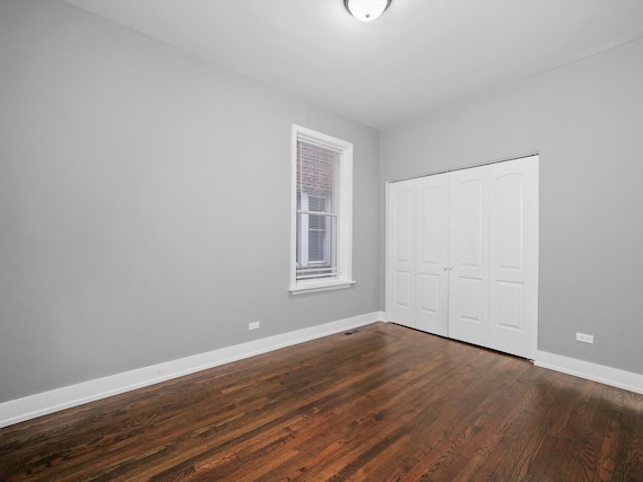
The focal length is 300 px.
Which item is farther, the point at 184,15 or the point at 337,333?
the point at 337,333

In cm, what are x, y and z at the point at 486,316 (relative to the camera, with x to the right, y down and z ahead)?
(204, 93, 359)

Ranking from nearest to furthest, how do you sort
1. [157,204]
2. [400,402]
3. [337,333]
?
[400,402], [157,204], [337,333]

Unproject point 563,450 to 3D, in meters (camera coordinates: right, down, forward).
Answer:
(1.50, 1.30, 1.79)

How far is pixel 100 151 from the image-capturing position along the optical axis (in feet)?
8.29

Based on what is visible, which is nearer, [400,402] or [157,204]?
[400,402]

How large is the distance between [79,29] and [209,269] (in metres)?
2.24

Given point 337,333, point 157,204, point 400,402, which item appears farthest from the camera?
point 337,333

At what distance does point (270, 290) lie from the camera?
360 cm

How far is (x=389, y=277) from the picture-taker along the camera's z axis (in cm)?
478

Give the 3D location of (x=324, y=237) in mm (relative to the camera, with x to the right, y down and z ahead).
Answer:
(61, -48, 4387)

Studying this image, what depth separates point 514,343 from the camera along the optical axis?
332cm

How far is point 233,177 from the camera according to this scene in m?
3.31

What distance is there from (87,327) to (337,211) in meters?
3.16

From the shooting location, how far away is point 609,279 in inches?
105

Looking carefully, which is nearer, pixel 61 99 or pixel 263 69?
pixel 61 99

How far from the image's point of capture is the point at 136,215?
2.70 meters

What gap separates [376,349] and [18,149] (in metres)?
3.71

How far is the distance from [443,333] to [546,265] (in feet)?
5.11

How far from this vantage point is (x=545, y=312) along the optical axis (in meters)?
3.08

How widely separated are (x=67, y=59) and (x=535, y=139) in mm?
4410

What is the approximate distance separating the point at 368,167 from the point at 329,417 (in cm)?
365

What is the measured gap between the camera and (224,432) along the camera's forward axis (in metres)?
2.03
